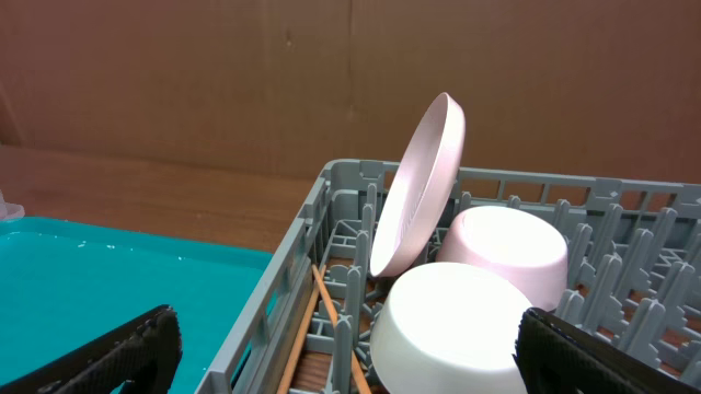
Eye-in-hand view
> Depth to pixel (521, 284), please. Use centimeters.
Around 28.1 cm
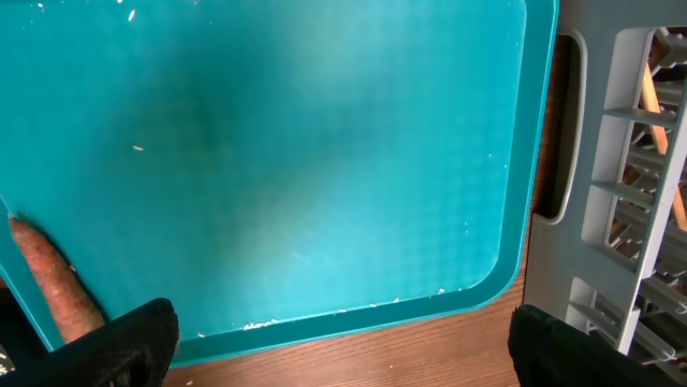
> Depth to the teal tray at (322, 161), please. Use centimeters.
Around 26.7 cm
